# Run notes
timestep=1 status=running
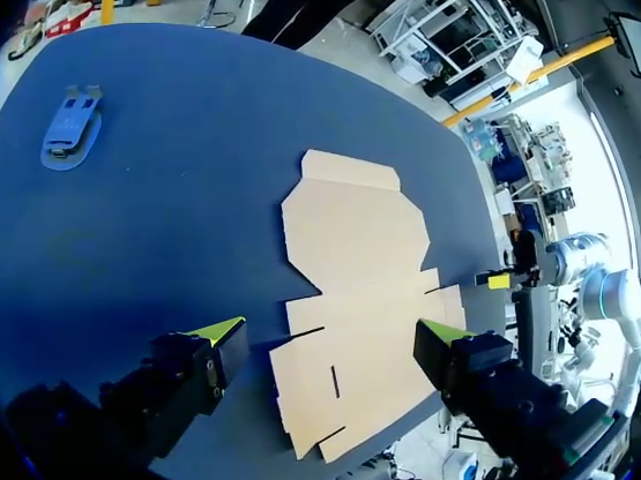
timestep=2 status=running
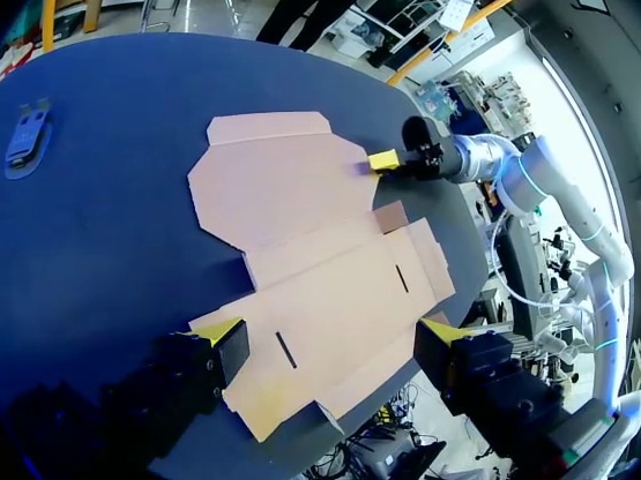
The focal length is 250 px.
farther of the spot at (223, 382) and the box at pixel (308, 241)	box at pixel (308, 241)
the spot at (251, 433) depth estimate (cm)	17.9
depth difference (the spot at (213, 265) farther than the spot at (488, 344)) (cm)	15.8
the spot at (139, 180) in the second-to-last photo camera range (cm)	18.6
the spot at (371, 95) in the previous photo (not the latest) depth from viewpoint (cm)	42.8
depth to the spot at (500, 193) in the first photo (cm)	304.4
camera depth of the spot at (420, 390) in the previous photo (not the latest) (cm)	30.9
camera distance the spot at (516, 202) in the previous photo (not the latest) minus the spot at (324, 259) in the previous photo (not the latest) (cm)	287.8
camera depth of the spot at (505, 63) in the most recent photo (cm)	264.3
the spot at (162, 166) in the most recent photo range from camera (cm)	21.5
